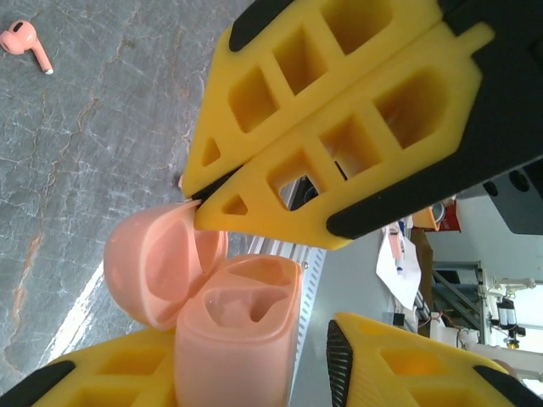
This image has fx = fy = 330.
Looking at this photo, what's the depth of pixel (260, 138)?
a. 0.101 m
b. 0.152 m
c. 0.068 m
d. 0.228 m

c

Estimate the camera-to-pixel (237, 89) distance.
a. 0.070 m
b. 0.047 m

a

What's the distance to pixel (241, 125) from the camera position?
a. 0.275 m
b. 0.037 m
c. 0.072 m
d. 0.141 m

c

